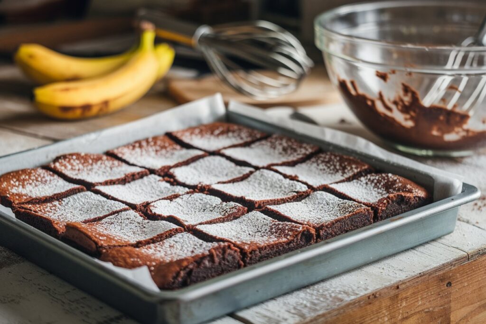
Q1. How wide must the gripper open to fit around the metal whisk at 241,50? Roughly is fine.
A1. 84 mm

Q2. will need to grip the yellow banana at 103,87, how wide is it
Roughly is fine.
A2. 39 mm

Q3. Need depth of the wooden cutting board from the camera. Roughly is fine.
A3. 1138 mm

